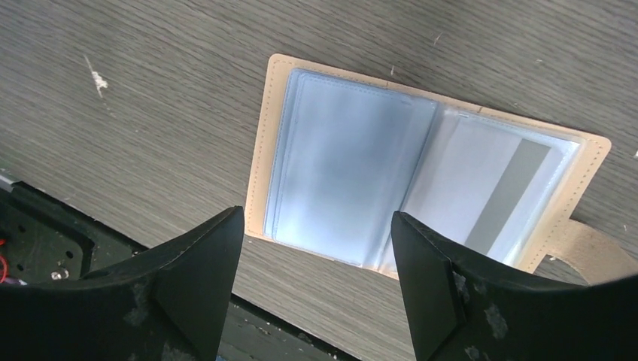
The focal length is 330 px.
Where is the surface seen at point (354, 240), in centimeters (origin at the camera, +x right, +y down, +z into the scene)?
(1.9, 3.3, 18.1)

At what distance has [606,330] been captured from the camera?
42mm

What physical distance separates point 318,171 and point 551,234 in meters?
0.12

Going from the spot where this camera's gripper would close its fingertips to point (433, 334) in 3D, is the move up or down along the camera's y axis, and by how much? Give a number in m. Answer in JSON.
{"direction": "down", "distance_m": 0.028}

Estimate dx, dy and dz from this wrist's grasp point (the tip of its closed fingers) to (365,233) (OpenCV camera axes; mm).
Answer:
(27, 11, 28)

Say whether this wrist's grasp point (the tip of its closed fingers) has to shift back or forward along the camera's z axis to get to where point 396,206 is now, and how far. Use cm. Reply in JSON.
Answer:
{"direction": "forward", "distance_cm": 1.9}

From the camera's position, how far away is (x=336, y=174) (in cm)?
17.1

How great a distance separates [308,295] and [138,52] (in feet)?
0.57

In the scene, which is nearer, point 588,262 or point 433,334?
point 433,334

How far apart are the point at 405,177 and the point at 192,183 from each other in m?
0.13

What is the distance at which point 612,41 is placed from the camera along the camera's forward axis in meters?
0.13

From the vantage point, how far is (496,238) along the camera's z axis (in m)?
0.16

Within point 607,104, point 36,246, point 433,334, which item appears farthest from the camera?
point 36,246

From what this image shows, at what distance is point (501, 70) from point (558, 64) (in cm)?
2.2

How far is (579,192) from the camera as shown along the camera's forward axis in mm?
150

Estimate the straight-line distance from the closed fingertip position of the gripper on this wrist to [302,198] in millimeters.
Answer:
33

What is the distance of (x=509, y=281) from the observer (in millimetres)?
67

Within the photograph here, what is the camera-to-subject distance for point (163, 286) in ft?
0.25

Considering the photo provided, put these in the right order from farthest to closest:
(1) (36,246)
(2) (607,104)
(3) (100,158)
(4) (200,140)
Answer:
1. (1) (36,246)
2. (3) (100,158)
3. (4) (200,140)
4. (2) (607,104)

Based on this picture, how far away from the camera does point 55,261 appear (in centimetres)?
24.0

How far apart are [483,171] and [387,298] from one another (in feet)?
0.32

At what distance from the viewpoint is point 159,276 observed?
0.251 feet

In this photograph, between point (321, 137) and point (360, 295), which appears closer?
point (321, 137)

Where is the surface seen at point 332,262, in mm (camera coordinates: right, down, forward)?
(7, 49, 199)

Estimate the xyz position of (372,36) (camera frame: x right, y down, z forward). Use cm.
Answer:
(2.3, -6.7, 14.8)

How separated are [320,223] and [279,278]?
0.06 m

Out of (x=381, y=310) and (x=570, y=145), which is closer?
(x=570, y=145)
